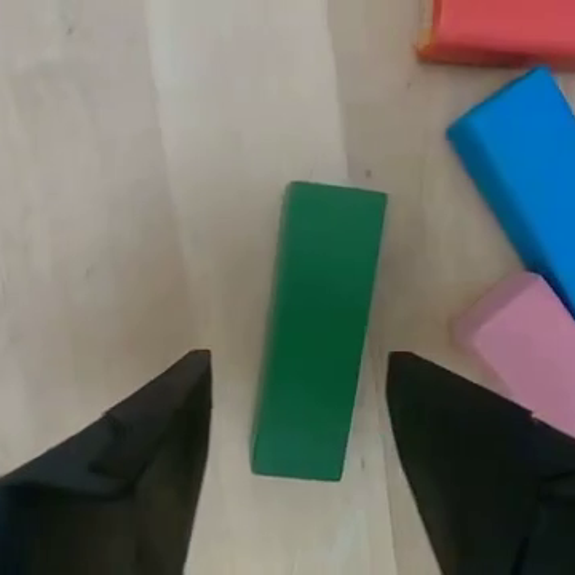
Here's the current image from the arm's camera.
Q1. If the robot grabbed the green block at (334, 216) when it meant to grab the pink bar, did it err to the left or right?
A1. left

Q2. Does a band rising from the image's bottom edge touch the blue block at (518, 138) before it touches the pink bar?
A2. no

Q3. If the wrist turned the camera toward the pink bar, would it be turning right or left?
A3. right

Q4. From the camera's view, which side of the blue block at (518, 138) faces away from the green block at (334, 216), left or right, so a sideways reach there won't hit the green block at (334, 216)?
A4. right

Q5. For the blue block at (518, 138) to be kept by the crop, which half of the frame should be trimmed off, left or right?
A5. left

